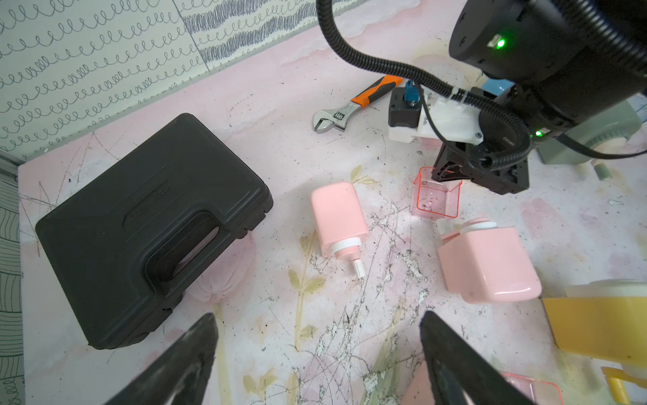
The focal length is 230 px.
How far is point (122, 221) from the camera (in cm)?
27.0
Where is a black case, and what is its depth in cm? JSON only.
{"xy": [150, 228], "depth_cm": 26.5}
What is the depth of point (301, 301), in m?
0.28
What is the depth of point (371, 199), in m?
0.33
